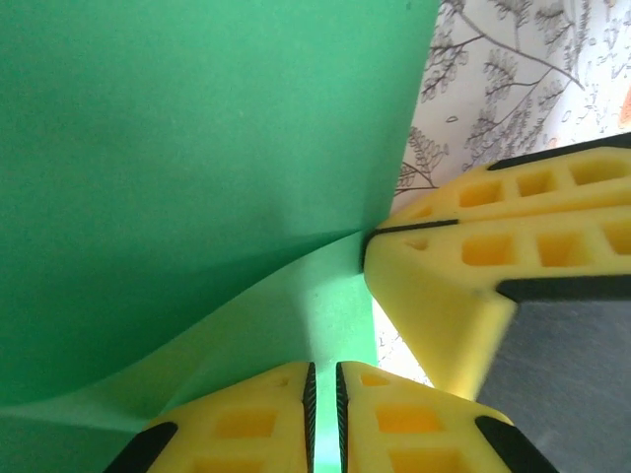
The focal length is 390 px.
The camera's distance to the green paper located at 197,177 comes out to 6.1 centimetres.
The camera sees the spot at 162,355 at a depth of 6.9 centimetres.
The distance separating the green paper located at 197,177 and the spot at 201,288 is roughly 2.1 centimetres.
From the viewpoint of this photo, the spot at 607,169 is 8.3 centimetres away.
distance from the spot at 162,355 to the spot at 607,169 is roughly 9.9 centimetres
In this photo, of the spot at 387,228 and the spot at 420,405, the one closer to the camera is the spot at 420,405.
